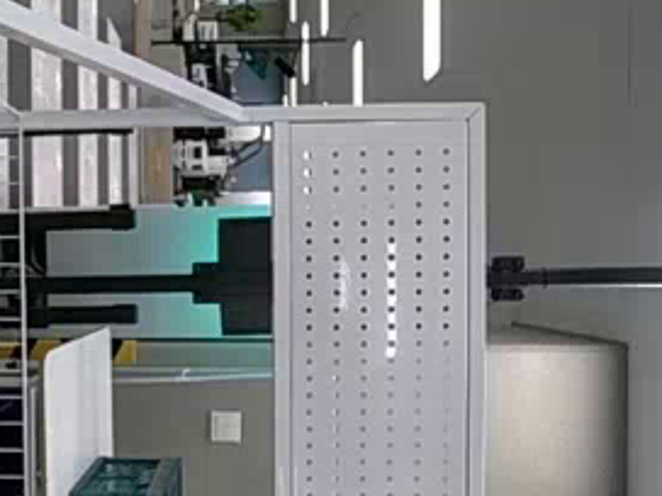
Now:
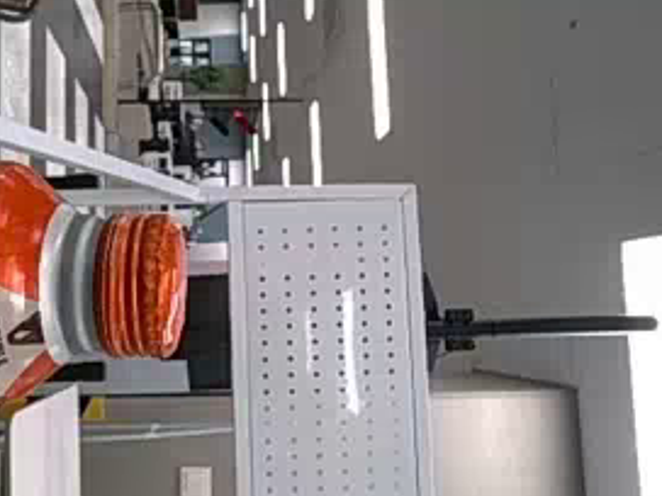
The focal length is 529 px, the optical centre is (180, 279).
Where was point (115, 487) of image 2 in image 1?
[146, 427]
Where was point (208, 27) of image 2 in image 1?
out of view
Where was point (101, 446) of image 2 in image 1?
[131, 387]
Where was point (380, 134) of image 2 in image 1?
[429, 75]
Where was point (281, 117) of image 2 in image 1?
[321, 58]
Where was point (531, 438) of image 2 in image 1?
[574, 394]
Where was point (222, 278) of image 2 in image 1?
[258, 221]
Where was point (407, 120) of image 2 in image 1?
[461, 59]
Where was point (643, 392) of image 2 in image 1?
out of view
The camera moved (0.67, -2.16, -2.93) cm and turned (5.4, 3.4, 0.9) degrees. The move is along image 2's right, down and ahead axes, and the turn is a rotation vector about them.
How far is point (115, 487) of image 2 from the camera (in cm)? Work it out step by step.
Match in image 1: (146, 427)
Lens distortion: small
Without the rotation = (146, 427) rotated by (-5.4, -3.4, -0.9) degrees = (116, 484)
Disparity in y = 484 - 487 = -3 px, too small to triangulate
Estimated depth ≈ 214.3 cm
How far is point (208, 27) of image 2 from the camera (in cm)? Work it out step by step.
Match in image 1: out of view, so can't triangulate
Estimated depth ≈ 752.7 cm
